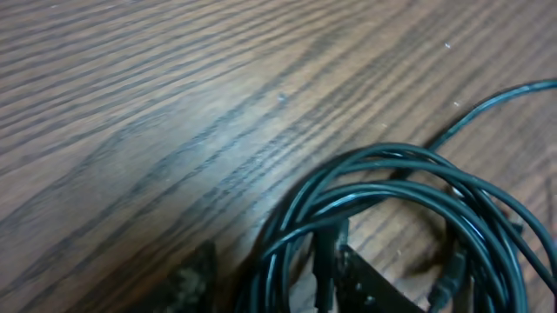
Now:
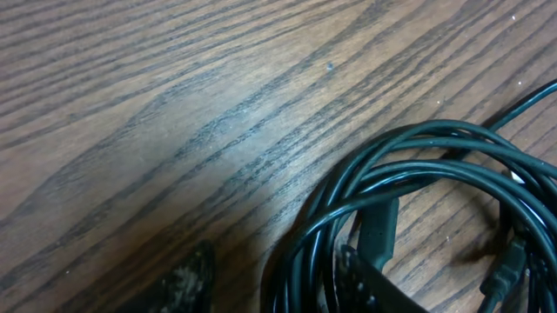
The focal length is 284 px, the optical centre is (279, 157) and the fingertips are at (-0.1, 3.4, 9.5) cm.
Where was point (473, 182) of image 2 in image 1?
[415, 199]
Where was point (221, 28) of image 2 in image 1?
[175, 65]
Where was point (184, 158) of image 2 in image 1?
[142, 193]
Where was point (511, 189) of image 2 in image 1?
[450, 204]
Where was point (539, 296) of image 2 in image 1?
[481, 300]
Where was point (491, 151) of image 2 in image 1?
[431, 170]
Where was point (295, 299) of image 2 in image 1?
out of view
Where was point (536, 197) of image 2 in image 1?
[473, 210]
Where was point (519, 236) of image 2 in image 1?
[461, 246]
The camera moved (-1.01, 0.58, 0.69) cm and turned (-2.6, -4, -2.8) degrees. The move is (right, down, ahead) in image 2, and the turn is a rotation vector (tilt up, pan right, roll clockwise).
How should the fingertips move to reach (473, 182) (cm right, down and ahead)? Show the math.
Same point in image 1: (415, 199)
Lens distortion: small
With the camera's turn undone = (415, 199) rotated by (2.6, 4, 2.8) degrees = (437, 194)
Shift in x = 437 - 473 = -36 px
Pixels from centre = 437 - 279 = 158 px
Depth = (focal length * move right - pixels from centre * move ahead) / shift = (284 * (-1.01) - 158 * 0.69) / (-36) = (-286.84 - 109.02) / (-36) = -395.86 / (-36) = 11.0 cm
Right of the camera = (x - centre x) * depth / focal length = (473 - 279) * 11.0 / 284 = 7.5 cm
Down from the camera = (y - centre y) * depth / focal length = (182 - 157) * 11.0 / 284 = 1.0 cm
Offset = (right, down, depth) - fingertips = (7.5, 1.0, 11.0) - (-0.1, 3.4, 9.5) = (7.6, -2.4, 1.5) cm
Would closing now pinch that exact spot? no
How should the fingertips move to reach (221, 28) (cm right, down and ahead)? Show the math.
Same point in image 1: (175, 65)
Lens distortion: small
With the camera's turn undone = (175, 65) rotated by (2.6, 4, 2.8) degrees = (200, 48)
Shift in x = 200 - 221 = -21 px
Pixels from centre = 200 - 279 = -79 px
Depth = (focal length * move right - pixels from centre * move ahead) / shift = (284 * (-1.01) - (-79) * 0.69) / (-21) = (-286.84 - (-54.51)) / (-21) = -232.33 / (-21) = 11.1 cm
Right of the camera = (x - centre x) * depth / focal length = (221 - 279) * 11.1 / 284 = -2.3 cm
Down from the camera = (y - centre y) * depth / focal length = (28 - 157) * 11.1 / 284 = -5.0 cm
Offset = (right, down, depth) - fingertips = (-2.3, -5.0, 11.1) - (-0.1, 3.4, 9.5) = (-2.2, -8.4, 1.6) cm
Would closing now pinch that exact spot? no
